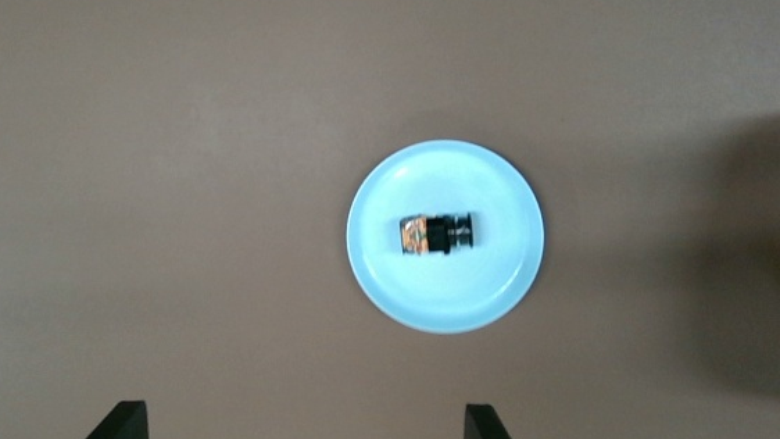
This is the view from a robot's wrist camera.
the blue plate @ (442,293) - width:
7.3 inches
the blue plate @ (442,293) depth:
21.0 inches
